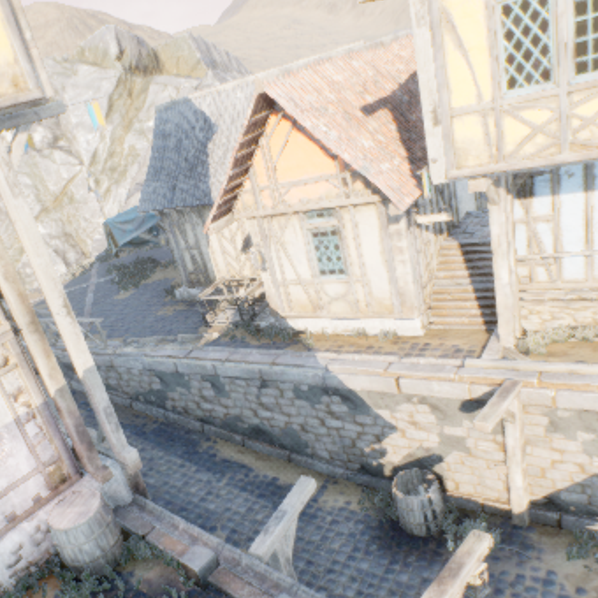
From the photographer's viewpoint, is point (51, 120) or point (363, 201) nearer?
point (363, 201)

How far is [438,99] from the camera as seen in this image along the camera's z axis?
31.7 feet

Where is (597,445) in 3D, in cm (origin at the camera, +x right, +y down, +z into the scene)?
(530, 273, 1098)

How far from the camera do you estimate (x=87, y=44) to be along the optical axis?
135 ft

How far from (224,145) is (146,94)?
83.9 feet

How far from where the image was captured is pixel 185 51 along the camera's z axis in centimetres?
4442

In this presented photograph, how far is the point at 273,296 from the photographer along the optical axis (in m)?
15.5

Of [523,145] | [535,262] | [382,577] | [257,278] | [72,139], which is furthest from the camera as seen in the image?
[72,139]

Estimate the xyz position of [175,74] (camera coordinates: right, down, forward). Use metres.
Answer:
(-9.91, -17.20, 44.09)

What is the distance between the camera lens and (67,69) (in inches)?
1578

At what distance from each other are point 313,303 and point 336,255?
154 centimetres

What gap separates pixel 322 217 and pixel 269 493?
22.8ft

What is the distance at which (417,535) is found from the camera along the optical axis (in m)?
12.3

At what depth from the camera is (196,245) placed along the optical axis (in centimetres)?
1910

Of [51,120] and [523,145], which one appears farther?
[51,120]

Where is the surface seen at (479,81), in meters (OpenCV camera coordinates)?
(2.62, -3.25, 9.37)

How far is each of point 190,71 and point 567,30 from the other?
40.7 meters

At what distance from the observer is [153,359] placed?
15.8m

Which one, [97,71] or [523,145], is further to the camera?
[97,71]

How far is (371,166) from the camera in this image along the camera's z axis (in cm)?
1186

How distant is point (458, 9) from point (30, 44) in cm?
624

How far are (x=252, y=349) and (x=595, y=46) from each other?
30.9 ft

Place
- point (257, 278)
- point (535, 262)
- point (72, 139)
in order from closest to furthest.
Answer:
point (535, 262), point (257, 278), point (72, 139)
